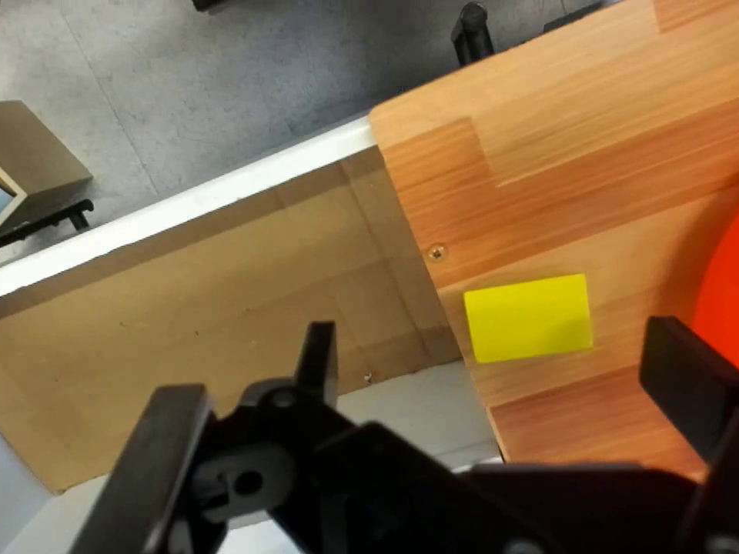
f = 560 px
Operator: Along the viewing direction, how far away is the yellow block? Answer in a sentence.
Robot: That's 22.2 cm.
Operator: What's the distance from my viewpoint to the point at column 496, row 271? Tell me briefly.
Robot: Around 23.1 cm.
